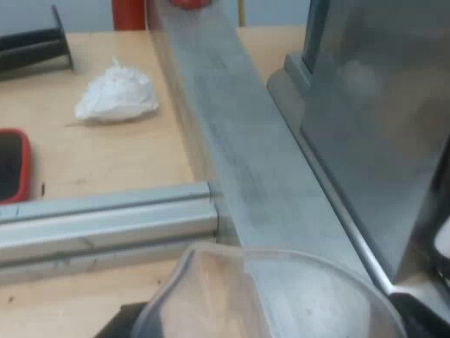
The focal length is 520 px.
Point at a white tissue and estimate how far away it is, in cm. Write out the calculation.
Location: (120, 95)
Edge pixels: (86, 89), (154, 89)
Size in the image = 154 - 86 = 68 px
Real size ≈ 4.6 cm
Distance from the camera = focal length · real size / size in the image = 520 · 4.6 / 68 = 35.2 cm
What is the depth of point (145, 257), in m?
0.280
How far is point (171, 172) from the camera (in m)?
0.337
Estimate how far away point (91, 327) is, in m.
0.254
